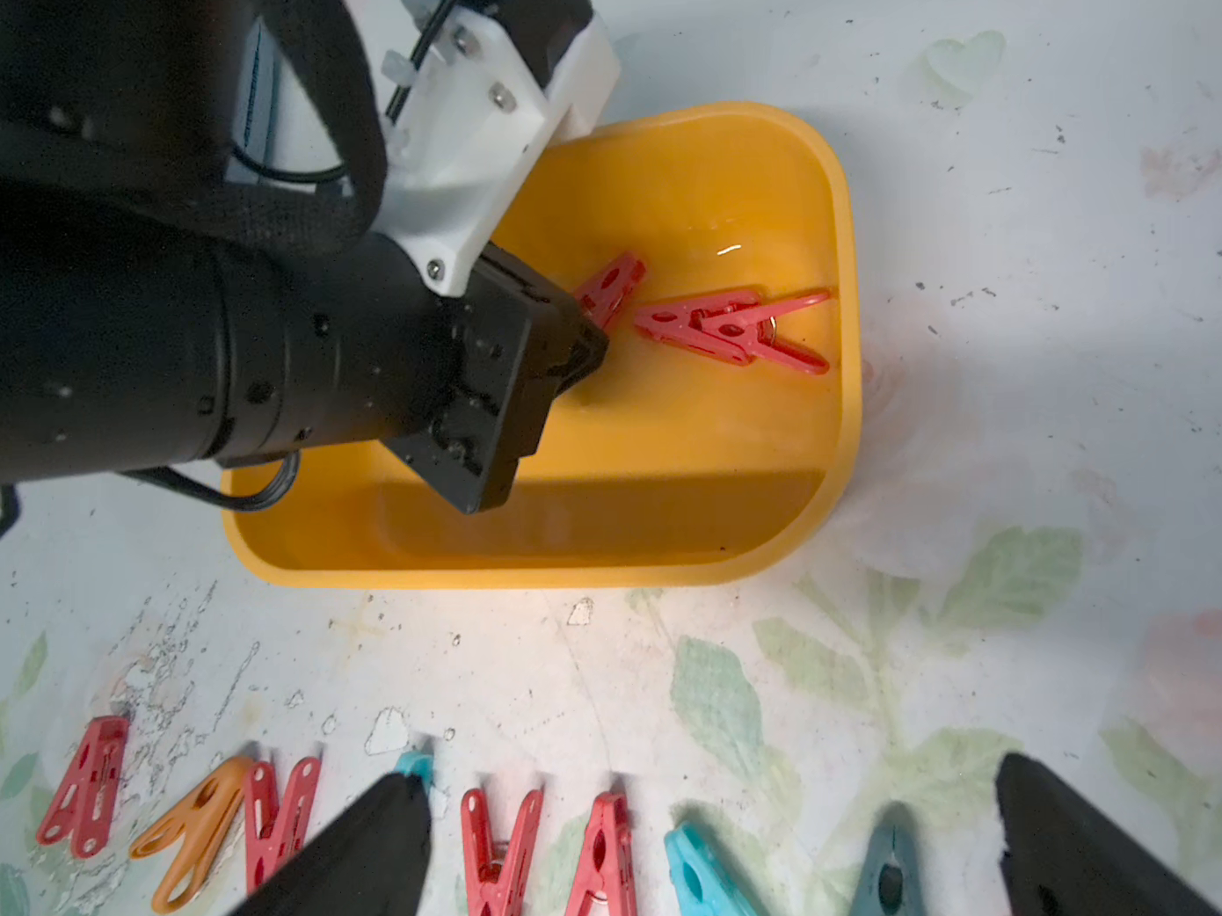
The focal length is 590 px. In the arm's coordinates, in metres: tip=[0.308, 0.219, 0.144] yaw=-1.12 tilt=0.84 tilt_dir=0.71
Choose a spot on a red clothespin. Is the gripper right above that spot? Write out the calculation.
Red clothespin: at (497, 882)
Spot straight below the gripper: (800, 728)
Offset right in the picture ≈ -0.114 m
Offset up in the picture ≈ -0.052 m
Picture right, in the arm's axes = (cos(yaw), sin(yaw)) = (cos(-1.12), sin(-1.12)) = (0.436, -0.900)
Picture up, in the arm's axes = (-sin(yaw), cos(yaw)) = (0.900, 0.436)
Move = offset right · picture right + offset up · picture up = -0.114 · (0.436, -0.900) + (-0.052) · (0.900, 0.436) = (-0.097, 0.080) m
Goal = tip + move = (0.308, 0.219) + (-0.097, 0.080) = (0.211, 0.299) m
Distance to move = √((-0.097)² + 0.080²) = 0.126 m
Lined up (within 0.02 m)? 0.126 ≥ 0.02, so no
